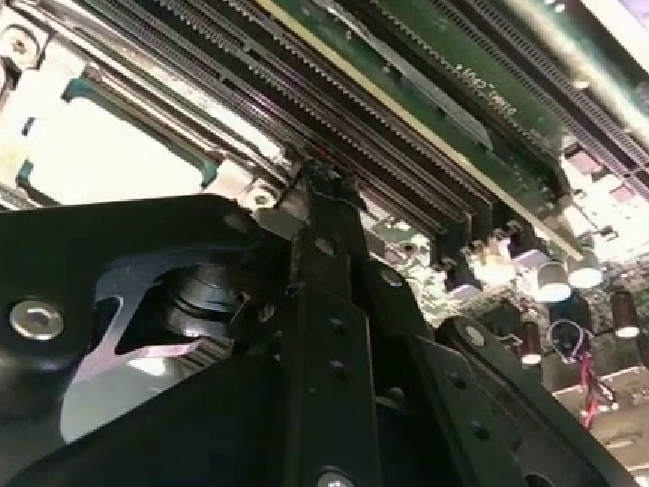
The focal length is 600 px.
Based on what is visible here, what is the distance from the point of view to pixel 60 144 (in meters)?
0.150

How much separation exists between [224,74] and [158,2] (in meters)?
0.021

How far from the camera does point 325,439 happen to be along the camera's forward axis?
0.226 feet

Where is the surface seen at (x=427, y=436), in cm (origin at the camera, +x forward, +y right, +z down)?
(8.4, 1.4, 2.7)

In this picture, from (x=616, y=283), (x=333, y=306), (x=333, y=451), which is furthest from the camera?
(x=616, y=283)

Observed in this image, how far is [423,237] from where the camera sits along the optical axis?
0.170 m

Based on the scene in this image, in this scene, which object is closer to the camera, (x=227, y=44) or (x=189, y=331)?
(x=189, y=331)

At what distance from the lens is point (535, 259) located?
0.144 m

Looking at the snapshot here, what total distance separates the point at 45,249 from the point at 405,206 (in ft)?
0.325

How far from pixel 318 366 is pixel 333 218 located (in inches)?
2.37

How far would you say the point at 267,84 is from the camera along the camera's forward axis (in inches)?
5.36

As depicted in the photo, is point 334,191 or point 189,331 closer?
point 189,331

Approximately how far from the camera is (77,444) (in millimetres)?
62

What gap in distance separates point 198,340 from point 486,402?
0.052 meters

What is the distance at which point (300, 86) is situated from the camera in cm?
13.5

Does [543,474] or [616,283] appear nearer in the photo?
[543,474]

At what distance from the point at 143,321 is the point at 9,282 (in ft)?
0.118

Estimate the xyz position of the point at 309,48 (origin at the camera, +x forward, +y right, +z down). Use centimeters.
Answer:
(12.7, -0.3, -4.2)

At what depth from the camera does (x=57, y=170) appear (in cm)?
15.8

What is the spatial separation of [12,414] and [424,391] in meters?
0.056

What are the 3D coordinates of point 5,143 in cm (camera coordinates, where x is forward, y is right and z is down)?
(15.4, -8.6, -2.7)

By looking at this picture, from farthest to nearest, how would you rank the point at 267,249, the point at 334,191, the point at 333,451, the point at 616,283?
the point at 616,283, the point at 334,191, the point at 267,249, the point at 333,451

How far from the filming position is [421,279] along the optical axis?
18.5 centimetres
